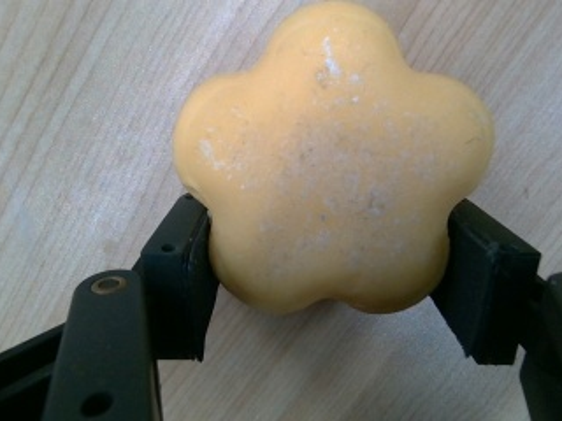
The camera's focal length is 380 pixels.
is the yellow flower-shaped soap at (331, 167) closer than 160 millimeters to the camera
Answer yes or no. Yes
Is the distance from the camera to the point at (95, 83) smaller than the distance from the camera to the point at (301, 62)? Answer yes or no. No
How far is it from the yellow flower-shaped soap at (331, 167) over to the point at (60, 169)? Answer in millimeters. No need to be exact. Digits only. 79
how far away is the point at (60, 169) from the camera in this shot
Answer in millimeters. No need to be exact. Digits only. 105
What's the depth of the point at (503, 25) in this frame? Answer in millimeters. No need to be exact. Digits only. 97
